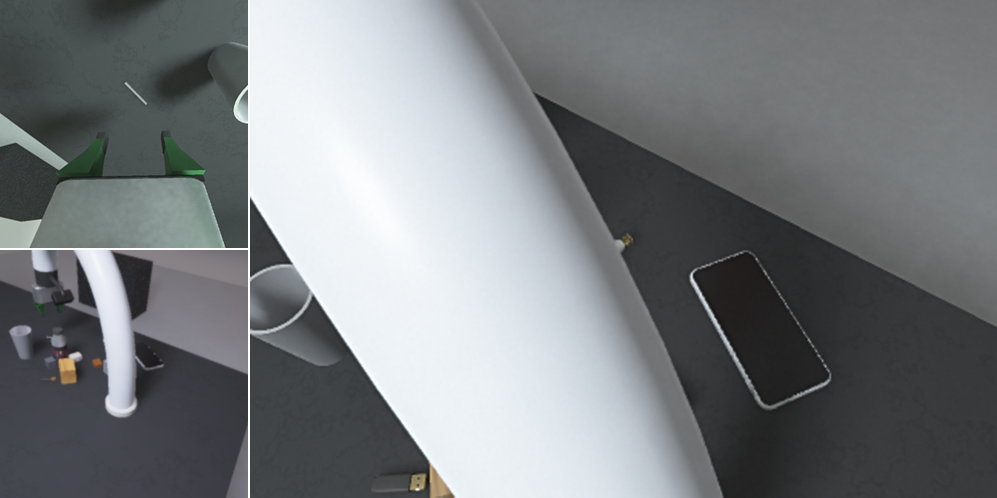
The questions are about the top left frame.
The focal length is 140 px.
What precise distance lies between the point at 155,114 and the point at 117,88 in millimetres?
89

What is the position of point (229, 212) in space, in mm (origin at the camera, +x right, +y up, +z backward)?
(620, -519, -708)

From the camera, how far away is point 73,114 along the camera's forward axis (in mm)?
280

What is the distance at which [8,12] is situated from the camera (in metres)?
0.179

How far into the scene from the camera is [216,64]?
15.6cm

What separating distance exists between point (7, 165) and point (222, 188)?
2.175 m

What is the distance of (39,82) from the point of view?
239 millimetres

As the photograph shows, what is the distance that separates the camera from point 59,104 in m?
0.266

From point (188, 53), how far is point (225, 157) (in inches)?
12.30

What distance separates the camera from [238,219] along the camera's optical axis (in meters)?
0.784

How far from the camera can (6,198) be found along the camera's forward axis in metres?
1.730

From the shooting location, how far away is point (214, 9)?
14.4cm

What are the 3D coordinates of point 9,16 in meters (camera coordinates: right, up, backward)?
(-0.128, 0.125, -0.181)

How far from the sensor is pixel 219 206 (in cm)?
62.7

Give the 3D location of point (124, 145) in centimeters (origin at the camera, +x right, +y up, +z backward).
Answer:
(0.8, -5.2, -33.6)
